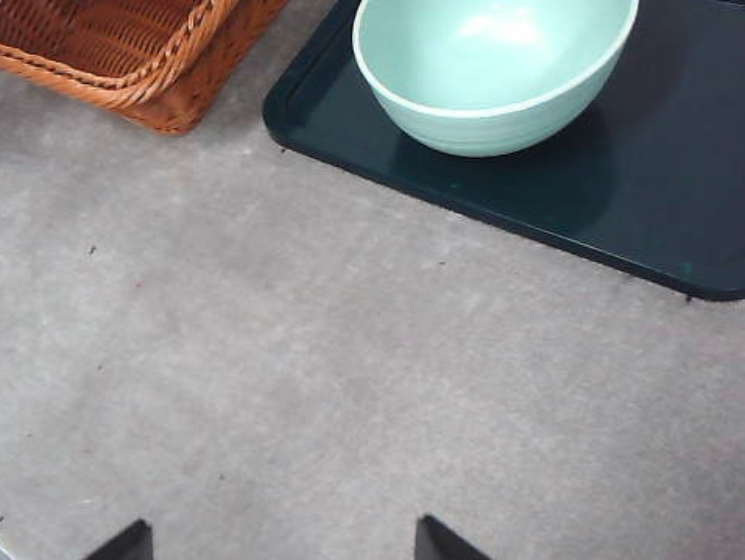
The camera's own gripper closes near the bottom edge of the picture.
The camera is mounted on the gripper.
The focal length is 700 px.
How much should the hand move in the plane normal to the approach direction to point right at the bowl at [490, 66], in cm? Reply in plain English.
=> The sideways and vertical offset from the gripper's axis to the bowl at [490, 66] is 10.8 cm right and 8.7 cm up.
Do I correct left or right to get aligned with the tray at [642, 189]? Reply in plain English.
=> Relative to the end effector, the tray at [642, 189] falls on the right.
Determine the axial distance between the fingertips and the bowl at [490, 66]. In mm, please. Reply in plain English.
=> Depth-wise, along the approach, the bowl at [490, 66] lies in front of the fingers by 292 mm.
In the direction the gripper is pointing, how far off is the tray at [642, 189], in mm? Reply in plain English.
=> The axial distance from the jaws to the tray at [642, 189] is 219 mm.
